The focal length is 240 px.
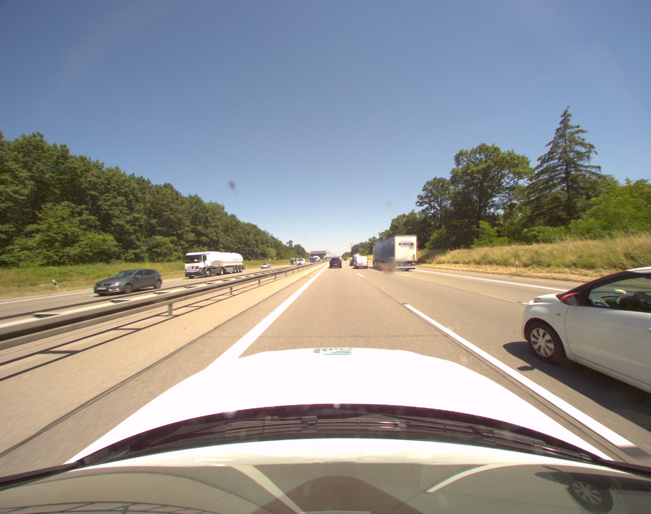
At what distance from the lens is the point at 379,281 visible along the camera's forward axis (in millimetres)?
16229

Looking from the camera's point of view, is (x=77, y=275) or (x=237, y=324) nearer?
(x=237, y=324)

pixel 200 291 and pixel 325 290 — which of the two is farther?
pixel 325 290

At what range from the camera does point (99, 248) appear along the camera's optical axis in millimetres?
35274

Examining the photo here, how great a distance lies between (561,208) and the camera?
24.4 meters

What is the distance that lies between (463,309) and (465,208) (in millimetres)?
36454

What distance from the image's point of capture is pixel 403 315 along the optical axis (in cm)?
646

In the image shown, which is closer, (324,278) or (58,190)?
(324,278)

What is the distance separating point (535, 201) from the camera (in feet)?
89.0

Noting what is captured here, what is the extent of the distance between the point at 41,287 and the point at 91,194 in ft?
74.8

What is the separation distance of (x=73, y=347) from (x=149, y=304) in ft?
4.57

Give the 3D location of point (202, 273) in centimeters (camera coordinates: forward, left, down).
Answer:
(3092, 1617, 223)

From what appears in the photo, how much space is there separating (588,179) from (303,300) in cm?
3053

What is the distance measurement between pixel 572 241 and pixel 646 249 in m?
5.70

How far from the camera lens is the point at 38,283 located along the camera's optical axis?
2062 centimetres

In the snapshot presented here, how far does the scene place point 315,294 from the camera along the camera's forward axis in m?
10.6

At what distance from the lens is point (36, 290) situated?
19762 mm

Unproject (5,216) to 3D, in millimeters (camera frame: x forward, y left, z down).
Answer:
(30993, 41345, -4923)

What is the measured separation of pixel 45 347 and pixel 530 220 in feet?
118

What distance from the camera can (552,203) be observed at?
24988 millimetres

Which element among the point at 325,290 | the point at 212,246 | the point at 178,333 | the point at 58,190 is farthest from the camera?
the point at 212,246

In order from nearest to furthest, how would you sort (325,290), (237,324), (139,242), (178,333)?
(178,333)
(237,324)
(325,290)
(139,242)

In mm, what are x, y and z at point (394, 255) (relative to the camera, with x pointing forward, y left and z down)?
(27378, -7234, 3)
